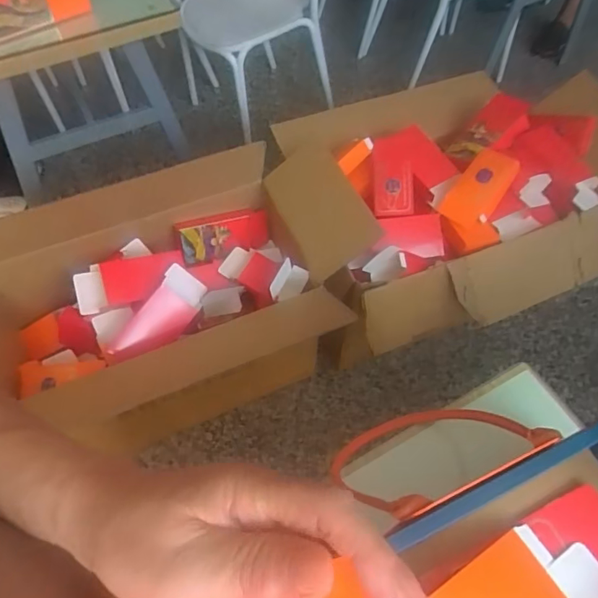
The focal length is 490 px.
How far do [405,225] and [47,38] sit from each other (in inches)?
38.43

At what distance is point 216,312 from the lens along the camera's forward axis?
1.196 meters

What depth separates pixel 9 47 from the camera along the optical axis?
115.6cm

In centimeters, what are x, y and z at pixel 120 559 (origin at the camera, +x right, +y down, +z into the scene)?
(-7.5, 11.0, 20.9)

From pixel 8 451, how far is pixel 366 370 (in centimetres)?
127.8

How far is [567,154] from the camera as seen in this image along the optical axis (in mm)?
1252

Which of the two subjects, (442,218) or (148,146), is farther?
(148,146)

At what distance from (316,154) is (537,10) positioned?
62.13 inches

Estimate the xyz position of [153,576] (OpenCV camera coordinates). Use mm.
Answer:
(-59, 112, 199)

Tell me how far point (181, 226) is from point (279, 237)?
255mm

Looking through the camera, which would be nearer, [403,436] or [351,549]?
[351,549]

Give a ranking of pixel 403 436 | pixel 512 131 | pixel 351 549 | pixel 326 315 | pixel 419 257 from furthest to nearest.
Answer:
pixel 512 131, pixel 419 257, pixel 326 315, pixel 403 436, pixel 351 549

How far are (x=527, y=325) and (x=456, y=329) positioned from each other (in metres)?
0.222

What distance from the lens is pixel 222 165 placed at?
1.166m

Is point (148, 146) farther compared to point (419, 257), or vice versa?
point (148, 146)

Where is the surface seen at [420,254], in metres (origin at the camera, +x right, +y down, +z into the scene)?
(0.289, -0.107, 1.173)

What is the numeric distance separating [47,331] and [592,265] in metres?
1.359

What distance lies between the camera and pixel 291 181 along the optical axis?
50.98 inches

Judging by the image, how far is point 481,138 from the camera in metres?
1.266

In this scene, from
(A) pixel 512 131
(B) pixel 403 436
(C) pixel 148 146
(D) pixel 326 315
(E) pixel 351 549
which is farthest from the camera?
(C) pixel 148 146

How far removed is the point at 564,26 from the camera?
2.178 metres

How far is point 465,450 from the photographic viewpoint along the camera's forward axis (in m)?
0.679

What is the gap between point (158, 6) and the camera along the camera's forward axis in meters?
1.257
